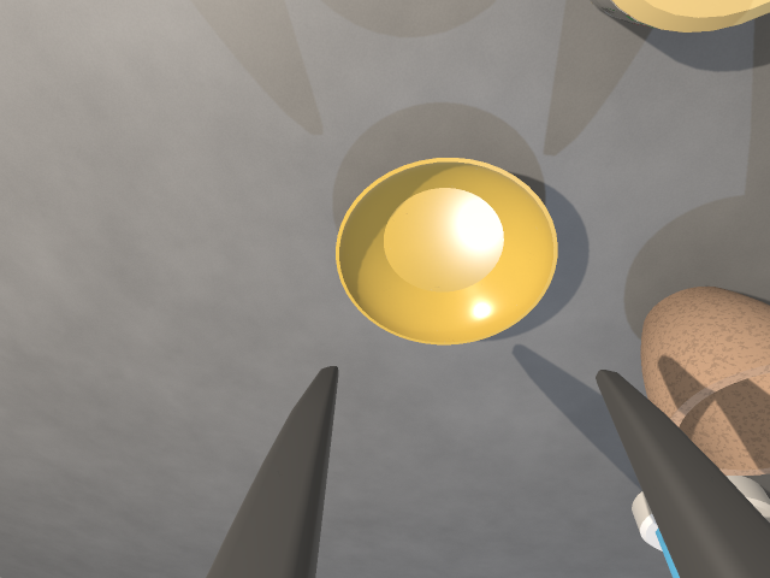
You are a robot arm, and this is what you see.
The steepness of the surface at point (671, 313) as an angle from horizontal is 72°.
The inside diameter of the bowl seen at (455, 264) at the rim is 95 mm.
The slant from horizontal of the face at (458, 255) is 0°.
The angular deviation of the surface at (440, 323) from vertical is 44°.
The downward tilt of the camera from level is 53°.
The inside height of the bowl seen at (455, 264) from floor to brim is 19 mm.
